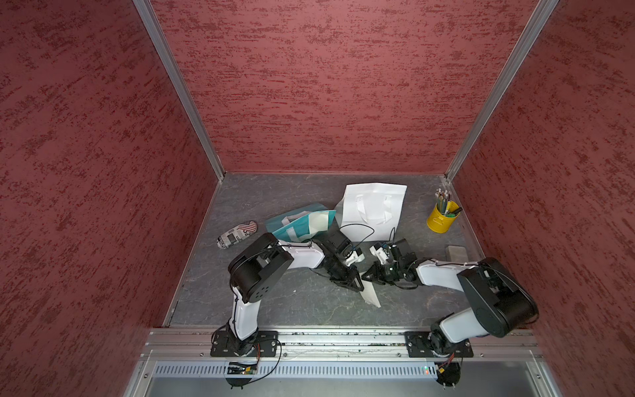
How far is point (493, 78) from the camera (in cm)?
89.6
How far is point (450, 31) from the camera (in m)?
0.77
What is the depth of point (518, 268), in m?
0.83
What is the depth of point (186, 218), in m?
0.97
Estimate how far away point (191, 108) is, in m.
0.96
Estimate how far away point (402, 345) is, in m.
0.77
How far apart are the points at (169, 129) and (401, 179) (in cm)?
102.5
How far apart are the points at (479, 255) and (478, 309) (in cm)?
63.1
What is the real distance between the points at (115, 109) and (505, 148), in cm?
126.3
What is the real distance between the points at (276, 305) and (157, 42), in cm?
96.0
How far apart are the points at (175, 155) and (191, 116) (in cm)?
19.8
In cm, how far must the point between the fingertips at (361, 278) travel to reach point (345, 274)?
12.5
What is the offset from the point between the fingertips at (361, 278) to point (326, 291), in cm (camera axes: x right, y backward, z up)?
-13.1, 2.3, -4.0
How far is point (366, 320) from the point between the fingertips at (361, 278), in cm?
14.2
